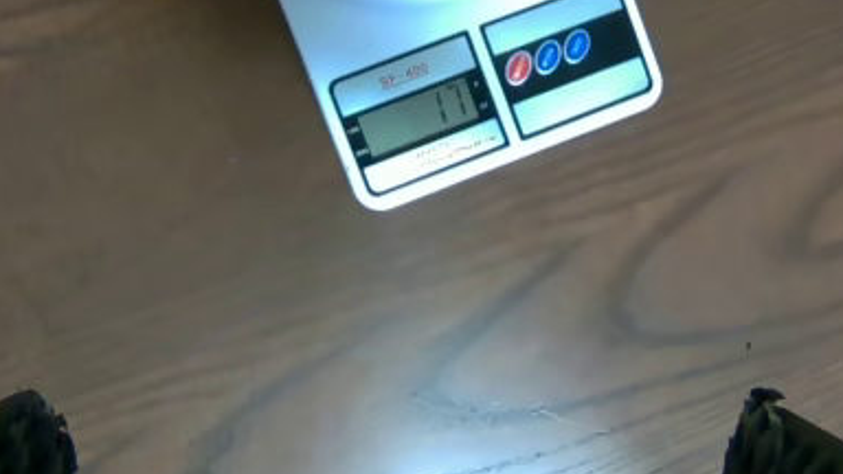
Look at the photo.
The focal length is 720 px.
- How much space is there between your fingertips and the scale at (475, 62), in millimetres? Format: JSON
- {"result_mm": 247}
